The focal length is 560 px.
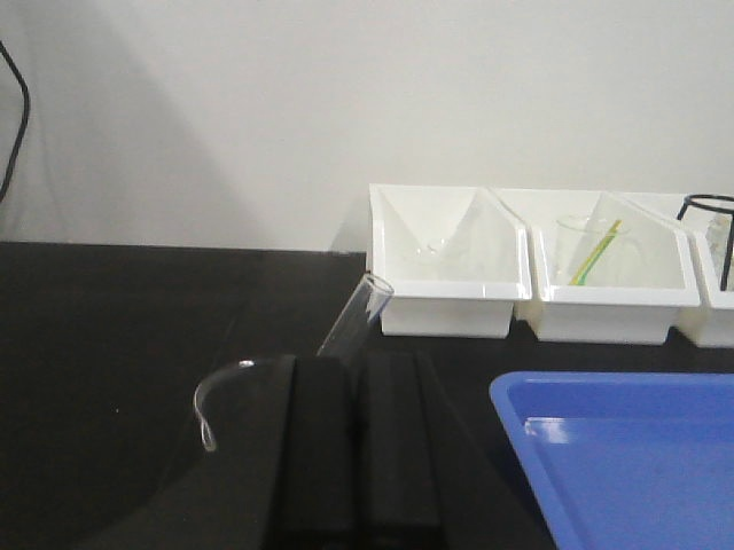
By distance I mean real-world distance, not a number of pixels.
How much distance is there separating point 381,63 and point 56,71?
43.2 centimetres

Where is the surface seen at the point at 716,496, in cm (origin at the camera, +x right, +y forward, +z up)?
(23.8, 37.5, -16.1)

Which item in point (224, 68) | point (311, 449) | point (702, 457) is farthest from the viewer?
point (224, 68)

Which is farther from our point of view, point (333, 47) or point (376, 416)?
point (333, 47)

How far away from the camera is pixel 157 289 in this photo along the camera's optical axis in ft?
2.247

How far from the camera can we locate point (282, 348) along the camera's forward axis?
55.5 centimetres

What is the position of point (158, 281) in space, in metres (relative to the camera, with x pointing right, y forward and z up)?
(-0.243, 0.709, -0.036)

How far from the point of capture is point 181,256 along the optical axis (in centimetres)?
79.9

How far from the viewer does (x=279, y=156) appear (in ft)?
2.607

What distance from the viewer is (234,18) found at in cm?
73.8

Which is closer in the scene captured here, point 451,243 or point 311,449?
point 311,449

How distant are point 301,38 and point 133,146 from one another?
27.6 cm

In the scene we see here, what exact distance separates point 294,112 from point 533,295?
0.410 m

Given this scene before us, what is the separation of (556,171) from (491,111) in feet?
0.418

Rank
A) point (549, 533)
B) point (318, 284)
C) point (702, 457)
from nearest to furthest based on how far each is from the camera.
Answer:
point (549, 533) < point (702, 457) < point (318, 284)

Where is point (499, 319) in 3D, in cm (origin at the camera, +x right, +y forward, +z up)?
(14.7, 57.4, -6.8)

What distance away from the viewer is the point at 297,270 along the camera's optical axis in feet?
2.469

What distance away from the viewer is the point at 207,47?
0.750 meters

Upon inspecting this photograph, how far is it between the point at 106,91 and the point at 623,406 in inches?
28.23

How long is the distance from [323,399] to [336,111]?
0.712 m

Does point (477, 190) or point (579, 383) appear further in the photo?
point (477, 190)

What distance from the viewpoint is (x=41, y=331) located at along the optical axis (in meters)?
0.576

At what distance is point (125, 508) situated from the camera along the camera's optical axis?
1.175 feet
